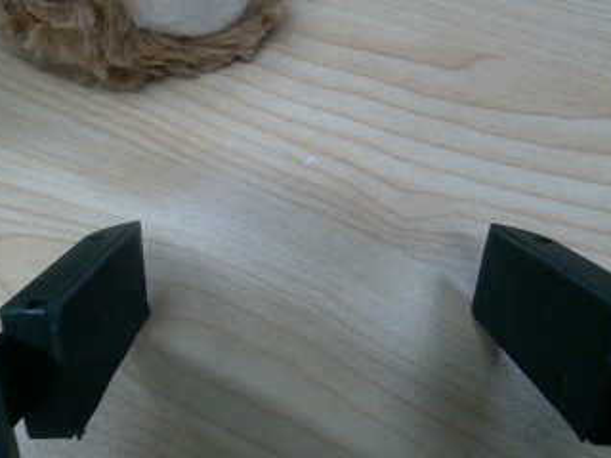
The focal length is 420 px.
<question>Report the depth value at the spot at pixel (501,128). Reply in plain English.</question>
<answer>The camera is 13.4cm from the spot at pixel (501,128).</answer>
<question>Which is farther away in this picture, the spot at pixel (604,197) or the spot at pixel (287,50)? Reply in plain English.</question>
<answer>The more distant is the spot at pixel (287,50).</answer>
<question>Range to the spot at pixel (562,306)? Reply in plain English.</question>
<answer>7.0cm or so.</answer>
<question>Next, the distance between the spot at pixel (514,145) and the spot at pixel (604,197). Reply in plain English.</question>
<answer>2.7cm or so.</answer>
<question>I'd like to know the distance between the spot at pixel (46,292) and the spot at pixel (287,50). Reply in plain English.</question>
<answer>Roughly 11.7cm.</answer>
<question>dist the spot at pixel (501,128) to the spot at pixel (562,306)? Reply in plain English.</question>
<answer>About 7.9cm, straight-line.</answer>
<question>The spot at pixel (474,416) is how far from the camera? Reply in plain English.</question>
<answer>It's 9.5cm away.</answer>
